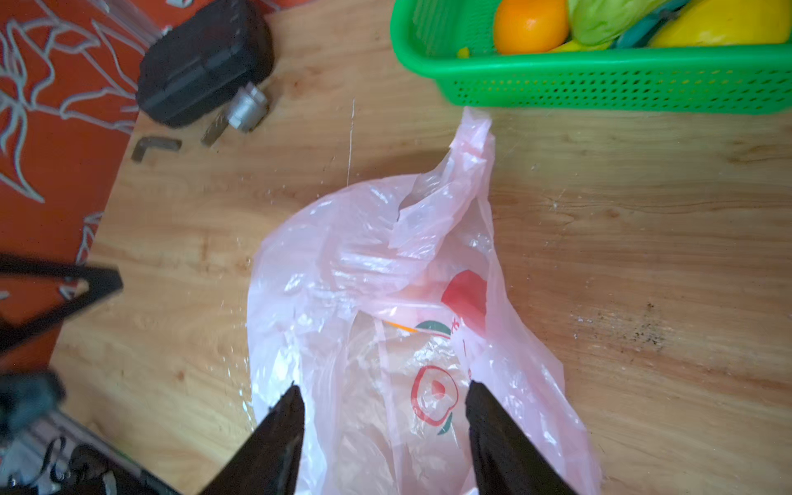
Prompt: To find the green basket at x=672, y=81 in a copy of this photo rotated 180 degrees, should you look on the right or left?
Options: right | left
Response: left

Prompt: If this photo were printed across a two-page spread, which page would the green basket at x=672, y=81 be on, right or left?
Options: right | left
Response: right

